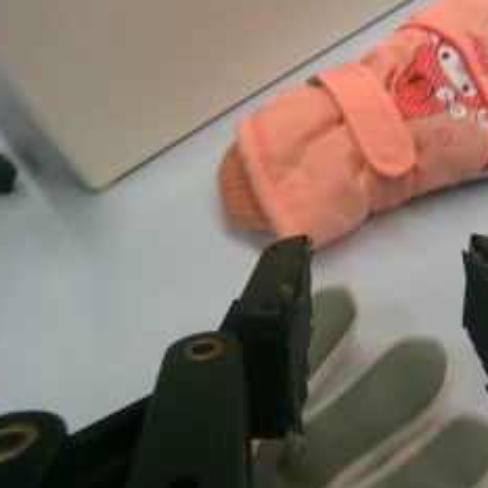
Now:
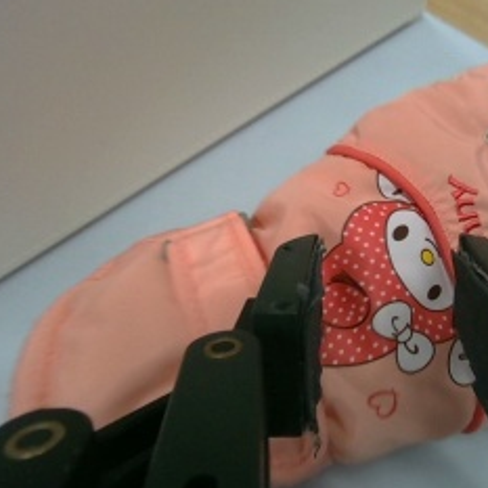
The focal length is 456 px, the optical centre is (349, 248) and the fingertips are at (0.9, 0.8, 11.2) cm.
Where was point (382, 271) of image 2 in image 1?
[437, 73]
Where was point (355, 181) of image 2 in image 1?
[416, 36]
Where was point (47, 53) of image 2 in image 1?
out of view
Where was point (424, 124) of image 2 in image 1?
[452, 10]
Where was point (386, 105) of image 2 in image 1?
[429, 4]
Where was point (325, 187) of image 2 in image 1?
[400, 40]
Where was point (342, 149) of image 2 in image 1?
[407, 25]
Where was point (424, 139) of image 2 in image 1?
[452, 16]
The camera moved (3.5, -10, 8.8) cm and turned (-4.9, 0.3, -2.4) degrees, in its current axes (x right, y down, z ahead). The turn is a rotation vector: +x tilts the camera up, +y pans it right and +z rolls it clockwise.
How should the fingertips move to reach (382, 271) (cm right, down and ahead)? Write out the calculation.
In image 1: (437, 73)
Lens distortion: small
With the camera's turn undone = (437, 73) rotated by (4.9, -0.3, 2.4) degrees = (446, 31)
Shift in y = 31 − 271 = -240 px
Pixels from centre = 31 − 248 = -217 px
Depth = (focal length × move down − pixels from centre × move ahead) / shift = (456 × (-10) − (-217) × 8.8) / (-240) = (-4560 − (-1909.6)) / (-240) = -2650.4 / (-240) = 11.0 cm
Right of the camera = (x − centre x) × depth / focal length = (382 − 349) × 11.0 / 456 = 0.8 cm
Down from the camera = (y − centre y) × depth / focal length = (271 − 248) × 11.0 / 456 = 0.6 cm
Offset = (right, down, depth) − fingertips = (0.8, 0.6, 11.0) − (0.9, 0.8, 11.2) = (-0.1, -0.2, -0.2) cm
If I closed now, would that point be between the fingertips? yes
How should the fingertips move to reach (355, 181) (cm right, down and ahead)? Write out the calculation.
In image 1: (416, 36)
Lens distortion: small
With the camera's turn undone = (416, 36) rotated by (4.9, -0.3, 2.4) degrees = (427, -10)
Shift in y = -10 − 181 = -191 px
Pixels from centre = -10 − 248 = -258 px
Depth = (focal length × move down − pixels from centre × move ahead) / shift = (456 × (-10) − (-258) × 8.8) / (-191) = (-4560 − (-2270.4)) / (-191) = -2289.6 / (-191) = 12.0 cm
Right of the camera = (x − centre x) × depth / focal length = (355 − 349) × 12.0 / 456 = 0.2 cm
Down from the camera = (y − centre y) × depth / focal length = (181 − 248) × 12.0 / 456 = -1.8 cm
Offset = (right, down, depth) − fingertips = (0.2, -1.8, 12.0) − (0.9, 0.8, 11.2) = (-0.7, -2.6, 0.8) cm
If I closed now, would that point be between the fingertips? no
